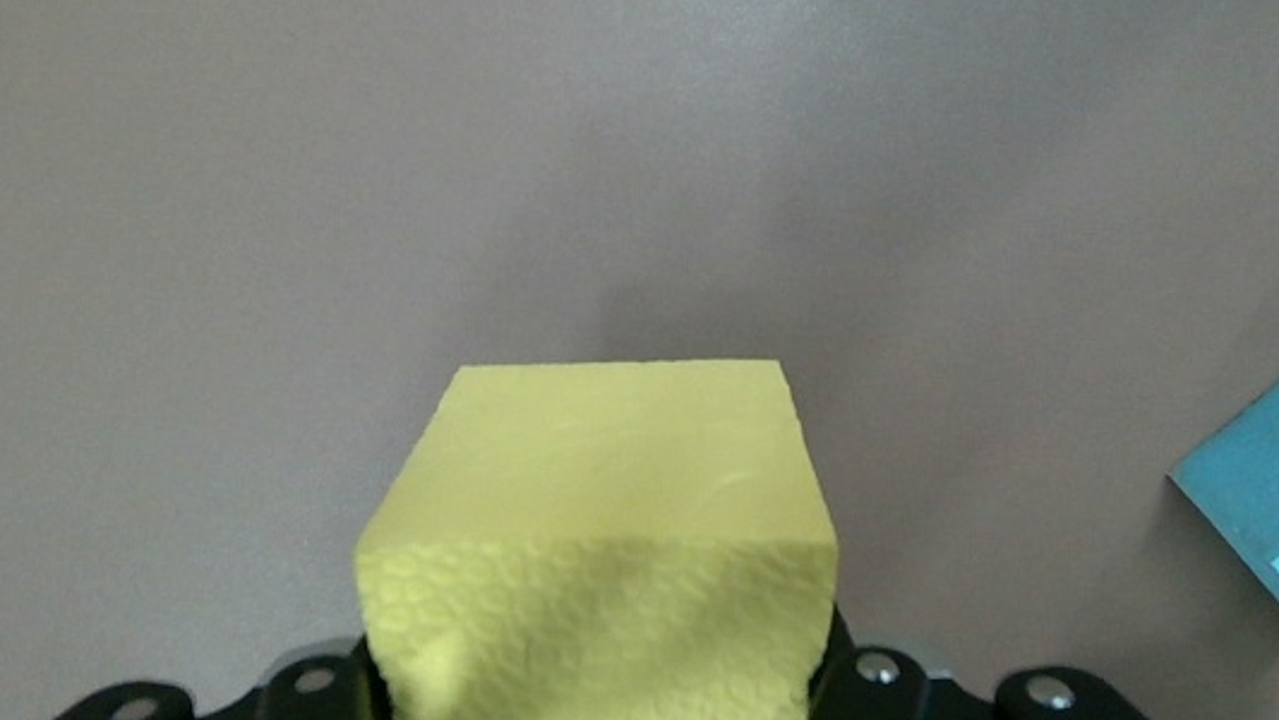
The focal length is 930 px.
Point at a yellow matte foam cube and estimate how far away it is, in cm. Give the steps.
Position in the image: (596, 560)
Edges: (358, 586), (833, 586)
Size in pixels = 833 - 358 = 475 px
Real size ≈ 5.9 cm
Distance from the camera = focal length × real size / size in pixels = 930 × 5.9 / 475 = 11.6 cm
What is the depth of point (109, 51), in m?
0.296
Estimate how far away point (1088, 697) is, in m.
0.104
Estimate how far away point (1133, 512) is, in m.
0.299
